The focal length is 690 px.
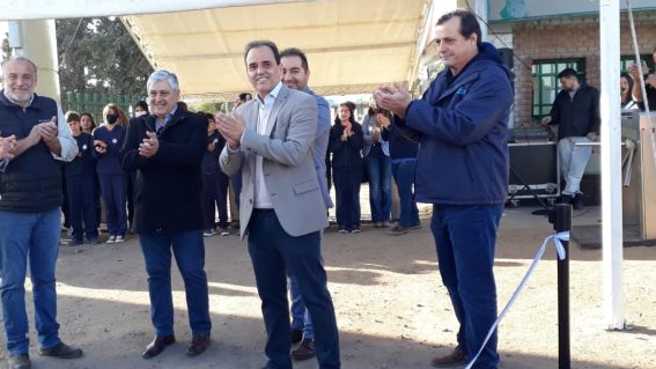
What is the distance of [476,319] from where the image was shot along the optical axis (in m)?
3.84

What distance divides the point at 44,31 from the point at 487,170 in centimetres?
759

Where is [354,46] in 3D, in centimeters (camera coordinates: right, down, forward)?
(56, -289, 1446)

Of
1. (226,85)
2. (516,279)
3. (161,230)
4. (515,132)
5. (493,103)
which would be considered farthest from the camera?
(226,85)

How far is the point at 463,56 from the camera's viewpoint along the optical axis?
3.82 metres

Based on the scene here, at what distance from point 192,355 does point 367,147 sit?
5491mm

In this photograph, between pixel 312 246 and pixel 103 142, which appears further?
pixel 103 142

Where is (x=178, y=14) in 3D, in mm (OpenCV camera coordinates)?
(-2541, -2895, 11627)

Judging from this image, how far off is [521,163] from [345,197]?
2.93m

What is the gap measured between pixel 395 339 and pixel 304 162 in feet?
5.48

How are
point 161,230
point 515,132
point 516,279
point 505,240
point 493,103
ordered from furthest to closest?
point 515,132, point 505,240, point 516,279, point 161,230, point 493,103

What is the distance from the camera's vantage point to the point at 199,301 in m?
4.75

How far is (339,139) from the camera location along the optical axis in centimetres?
954

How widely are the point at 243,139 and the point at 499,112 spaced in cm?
137

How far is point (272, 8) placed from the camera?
39.0 ft

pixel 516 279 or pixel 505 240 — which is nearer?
pixel 516 279

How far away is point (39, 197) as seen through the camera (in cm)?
444

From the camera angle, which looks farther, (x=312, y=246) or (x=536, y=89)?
(x=536, y=89)

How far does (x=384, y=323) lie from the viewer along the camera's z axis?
17.3 ft

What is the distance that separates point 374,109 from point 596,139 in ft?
10.7

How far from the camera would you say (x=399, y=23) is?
13.0 m

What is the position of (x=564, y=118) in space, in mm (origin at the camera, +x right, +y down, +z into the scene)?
(3510, -983, 10385)

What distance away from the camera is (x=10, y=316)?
4.48 meters
